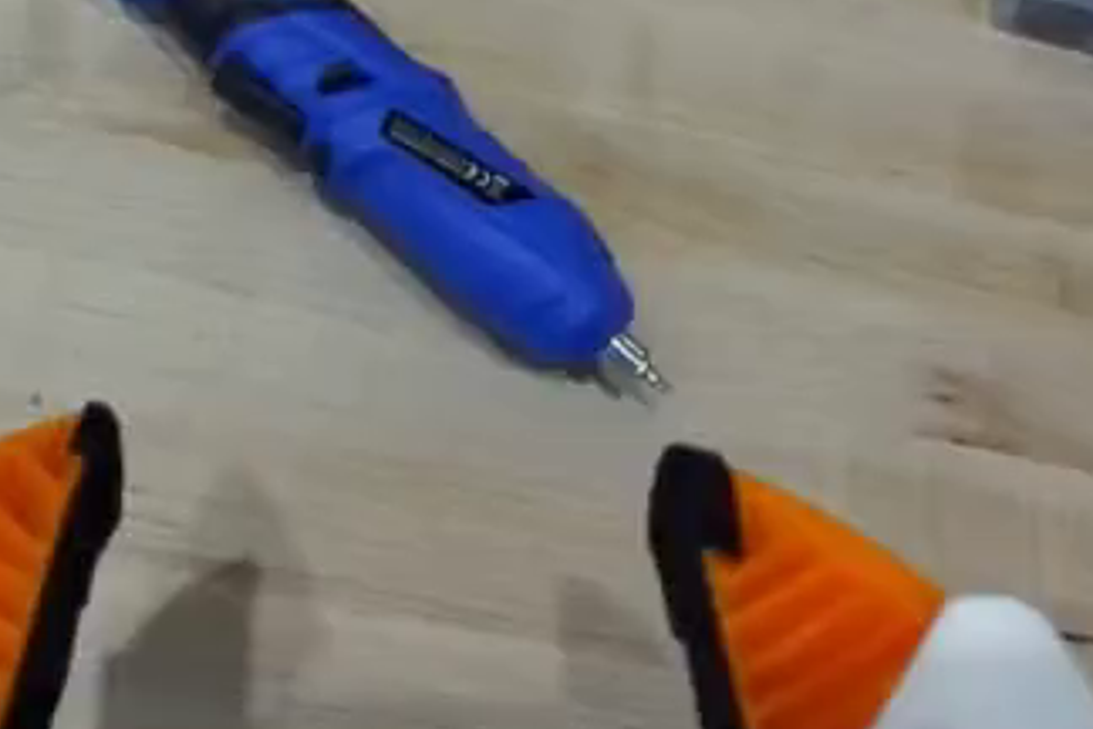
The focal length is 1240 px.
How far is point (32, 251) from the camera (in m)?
0.392
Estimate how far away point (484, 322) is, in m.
0.384
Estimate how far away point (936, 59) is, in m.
0.454
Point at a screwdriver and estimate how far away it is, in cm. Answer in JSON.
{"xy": [369, 129], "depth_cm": 37.4}
